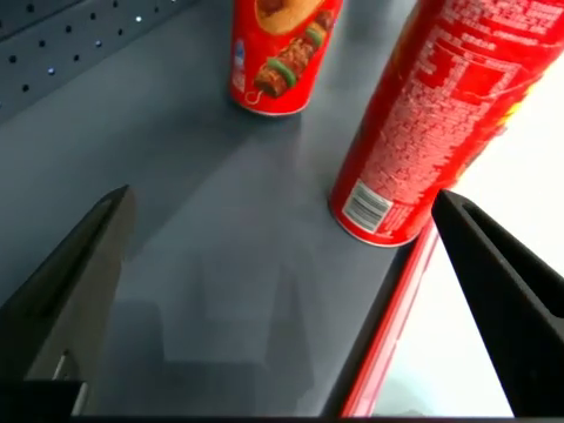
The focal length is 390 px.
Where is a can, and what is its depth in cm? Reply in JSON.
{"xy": [478, 46], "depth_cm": 15.0}
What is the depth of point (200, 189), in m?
0.267
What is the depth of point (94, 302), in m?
0.092
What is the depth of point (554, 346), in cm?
7.7
